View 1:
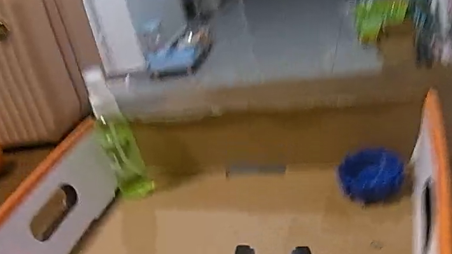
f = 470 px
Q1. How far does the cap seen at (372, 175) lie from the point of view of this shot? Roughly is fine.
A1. Approximately 0.36 meters

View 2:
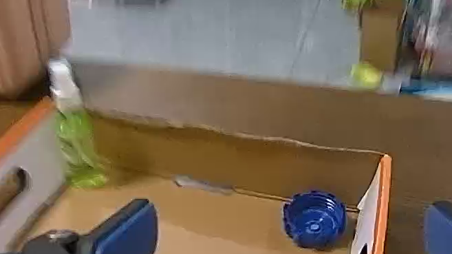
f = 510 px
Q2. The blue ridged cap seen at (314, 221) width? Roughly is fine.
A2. Approximately 0.05 meters

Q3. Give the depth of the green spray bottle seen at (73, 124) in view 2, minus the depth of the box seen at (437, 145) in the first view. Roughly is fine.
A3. 0.13 meters

